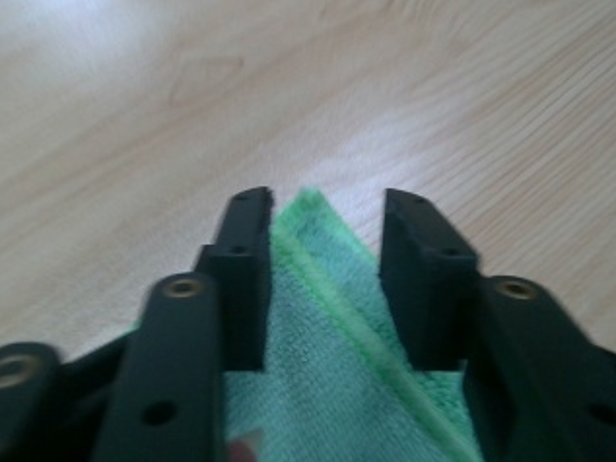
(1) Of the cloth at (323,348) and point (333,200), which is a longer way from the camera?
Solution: point (333,200)
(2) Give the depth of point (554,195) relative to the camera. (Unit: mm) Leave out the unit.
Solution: 144
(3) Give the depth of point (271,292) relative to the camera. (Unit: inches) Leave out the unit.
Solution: 3.7
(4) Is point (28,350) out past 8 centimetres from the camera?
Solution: Nope.
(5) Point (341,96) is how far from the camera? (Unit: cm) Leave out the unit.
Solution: 15.1
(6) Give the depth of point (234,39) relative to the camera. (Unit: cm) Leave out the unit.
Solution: 15.6
